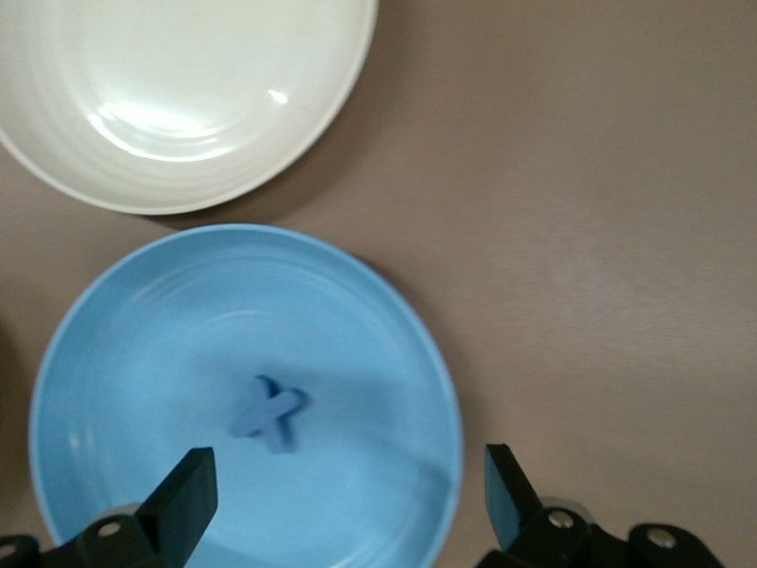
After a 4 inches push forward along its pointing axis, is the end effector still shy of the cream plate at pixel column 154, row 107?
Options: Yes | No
No
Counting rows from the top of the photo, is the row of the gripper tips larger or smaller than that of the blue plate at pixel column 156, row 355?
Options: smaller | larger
larger
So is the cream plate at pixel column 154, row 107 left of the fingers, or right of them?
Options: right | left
left
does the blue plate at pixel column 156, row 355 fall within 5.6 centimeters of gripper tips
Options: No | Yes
No
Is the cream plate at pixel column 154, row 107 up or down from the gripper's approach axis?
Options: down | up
up
